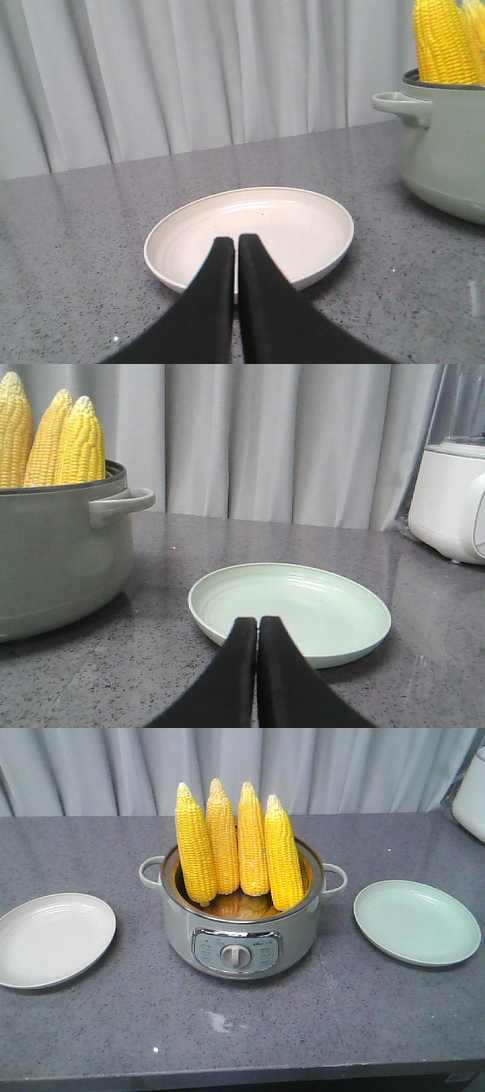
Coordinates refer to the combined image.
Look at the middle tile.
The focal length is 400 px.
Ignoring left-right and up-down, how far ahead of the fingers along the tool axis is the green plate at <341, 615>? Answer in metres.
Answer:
0.269 m forward.
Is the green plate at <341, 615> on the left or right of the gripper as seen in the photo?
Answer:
The green plate at <341, 615>? right.
